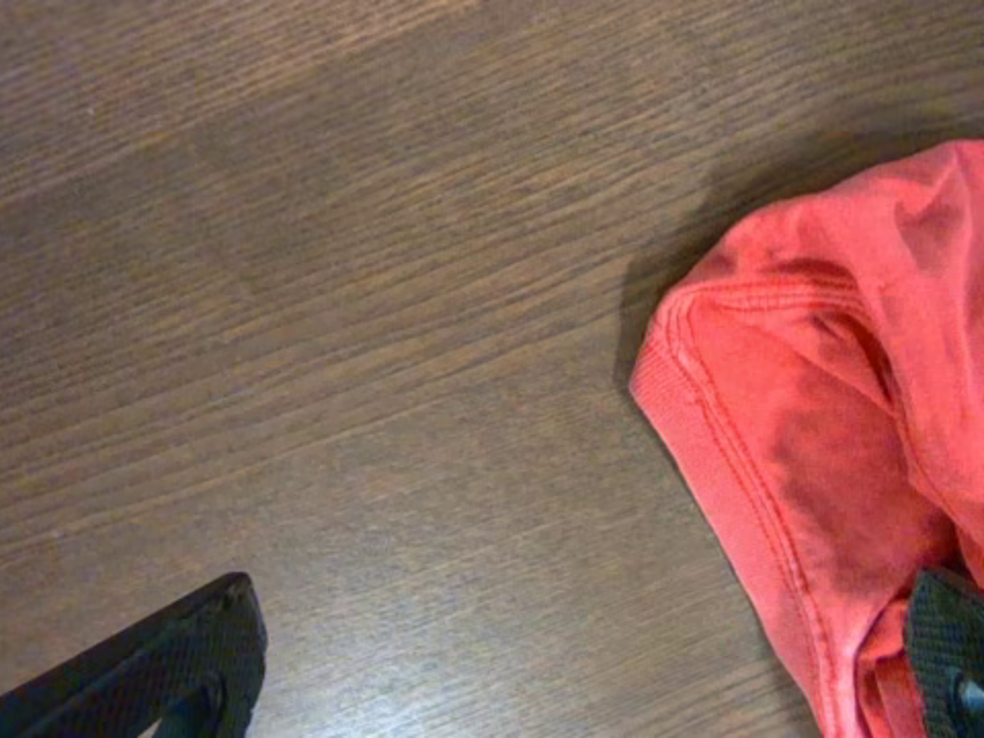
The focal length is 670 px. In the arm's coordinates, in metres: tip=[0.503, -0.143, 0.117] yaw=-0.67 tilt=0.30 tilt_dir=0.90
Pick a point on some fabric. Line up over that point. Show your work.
Fabric: at (941, 367)
Going straight down, the gripper lands at: (586, 416)
Error right in the picture: about 0.102 m
Error up in the picture: about 0.020 m
Picture right, in the arm's axes = (cos(yaw), sin(yaw)) = (cos(-0.67), sin(-0.67)) = (0.784, -0.621)
Picture up, in the arm's axes = (-sin(yaw), cos(yaw)) = (0.621, 0.784)
Move = error right * picture right + error up * picture up = 0.102 * (0.784, -0.621) + 0.020 * (0.621, 0.784) = (0.092, -0.048) m
New position = tip + move = (0.503, -0.143) + (0.092, -0.048) = (0.595, -0.191) m
Distance to move = sqrt(0.092^2 + (-0.048)^2) = 0.104 m
Already lined up (within 0.02 m)? 0.104 >= 0.02, so no
